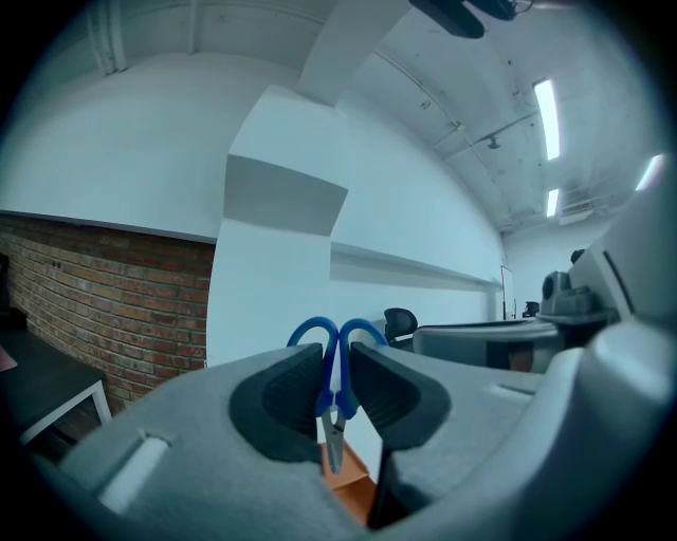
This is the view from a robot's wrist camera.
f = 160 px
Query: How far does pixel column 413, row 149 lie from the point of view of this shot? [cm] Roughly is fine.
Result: I'd estimate 130 centimeters.
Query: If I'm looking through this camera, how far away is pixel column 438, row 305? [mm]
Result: Estimated at 1287 millimeters.
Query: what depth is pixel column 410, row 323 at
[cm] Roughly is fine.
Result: Its depth is about 92 centimeters.
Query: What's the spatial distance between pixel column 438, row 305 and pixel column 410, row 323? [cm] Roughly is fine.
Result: It comes to 58 centimeters.
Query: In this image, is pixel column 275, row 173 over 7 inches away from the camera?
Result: yes
